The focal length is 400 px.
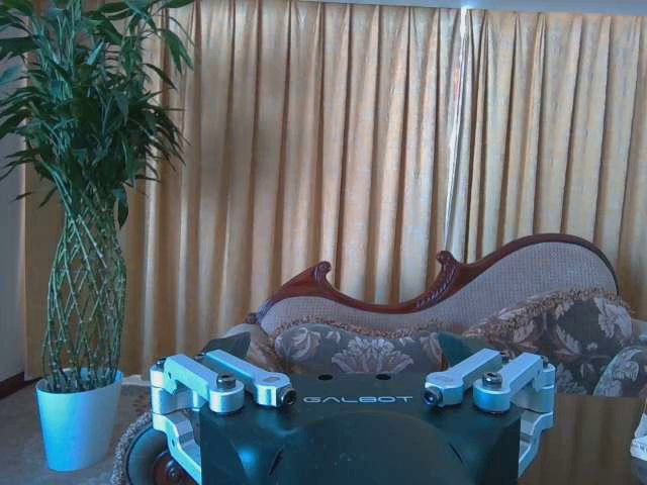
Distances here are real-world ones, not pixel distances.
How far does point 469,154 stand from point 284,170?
1092 millimetres

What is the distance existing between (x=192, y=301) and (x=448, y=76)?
2009 millimetres

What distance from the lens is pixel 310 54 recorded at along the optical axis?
2311mm

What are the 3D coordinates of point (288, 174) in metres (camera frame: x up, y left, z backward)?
(0.436, 0.215, -2.358)

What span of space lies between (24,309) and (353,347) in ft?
6.753

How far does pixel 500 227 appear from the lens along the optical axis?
239.6 centimetres

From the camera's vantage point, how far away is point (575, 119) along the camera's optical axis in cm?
233.6

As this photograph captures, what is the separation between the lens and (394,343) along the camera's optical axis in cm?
160.5

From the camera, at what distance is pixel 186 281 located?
2.372 metres

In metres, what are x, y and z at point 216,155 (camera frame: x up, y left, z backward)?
(0.548, 0.638, -2.347)

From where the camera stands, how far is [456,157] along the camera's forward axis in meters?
2.324

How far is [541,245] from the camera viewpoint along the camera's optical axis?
1813 mm

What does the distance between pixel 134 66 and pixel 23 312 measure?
1.639m

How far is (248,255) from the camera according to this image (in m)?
2.403

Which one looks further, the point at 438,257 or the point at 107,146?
the point at 438,257

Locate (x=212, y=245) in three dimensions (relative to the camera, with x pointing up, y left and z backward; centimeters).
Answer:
(1.7, 67.3, -238.8)

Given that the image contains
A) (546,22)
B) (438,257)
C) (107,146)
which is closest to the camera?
(107,146)

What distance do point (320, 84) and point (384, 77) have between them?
373 millimetres

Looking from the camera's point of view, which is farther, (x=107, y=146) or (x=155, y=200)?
(x=155, y=200)

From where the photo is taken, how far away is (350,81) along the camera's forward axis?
2316mm

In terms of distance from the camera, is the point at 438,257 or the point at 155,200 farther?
the point at 155,200

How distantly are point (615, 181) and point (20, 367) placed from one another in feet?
12.216

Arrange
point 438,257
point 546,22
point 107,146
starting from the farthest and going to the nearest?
1. point 546,22
2. point 438,257
3. point 107,146
